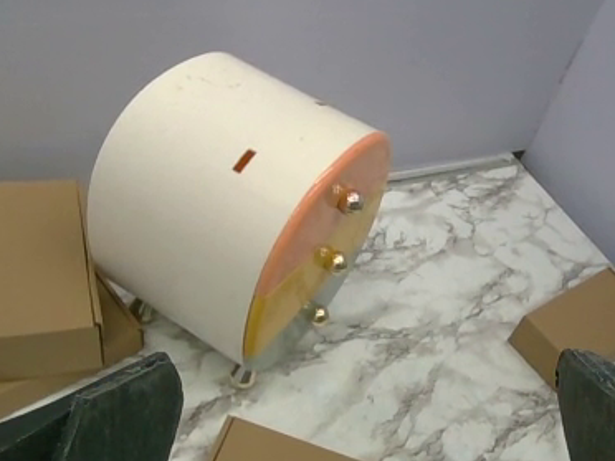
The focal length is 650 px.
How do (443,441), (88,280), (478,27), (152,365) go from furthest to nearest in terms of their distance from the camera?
(478,27) → (443,441) → (88,280) → (152,365)

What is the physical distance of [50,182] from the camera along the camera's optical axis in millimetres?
661

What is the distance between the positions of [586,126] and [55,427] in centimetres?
98.4

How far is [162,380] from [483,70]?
829mm

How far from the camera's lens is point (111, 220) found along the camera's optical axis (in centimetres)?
54.9

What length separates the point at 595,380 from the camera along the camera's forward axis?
11.6 cm

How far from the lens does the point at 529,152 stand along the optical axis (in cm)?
106.4

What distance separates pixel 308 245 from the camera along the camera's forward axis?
527mm

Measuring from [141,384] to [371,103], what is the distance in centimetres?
74.1

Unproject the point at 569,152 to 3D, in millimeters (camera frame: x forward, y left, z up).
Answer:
(986, -411, 124)

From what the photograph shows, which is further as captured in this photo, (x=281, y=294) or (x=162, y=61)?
(x=162, y=61)

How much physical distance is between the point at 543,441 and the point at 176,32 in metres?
0.559

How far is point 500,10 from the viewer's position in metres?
0.818

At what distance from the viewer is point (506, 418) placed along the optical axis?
2.194 ft

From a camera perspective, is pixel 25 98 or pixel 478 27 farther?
pixel 478 27

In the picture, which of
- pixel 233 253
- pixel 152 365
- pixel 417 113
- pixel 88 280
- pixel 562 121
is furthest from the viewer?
pixel 562 121

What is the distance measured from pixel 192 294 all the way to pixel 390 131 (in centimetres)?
44.7

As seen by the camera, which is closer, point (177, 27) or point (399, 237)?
point (177, 27)

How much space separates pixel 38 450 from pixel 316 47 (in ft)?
2.248

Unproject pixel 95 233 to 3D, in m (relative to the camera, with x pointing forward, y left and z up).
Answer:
(0.568, 0.174, -0.004)

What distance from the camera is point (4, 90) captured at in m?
0.627

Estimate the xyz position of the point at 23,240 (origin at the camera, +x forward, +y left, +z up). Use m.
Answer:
(0.602, 0.244, -0.010)

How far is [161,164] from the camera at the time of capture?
52.1cm
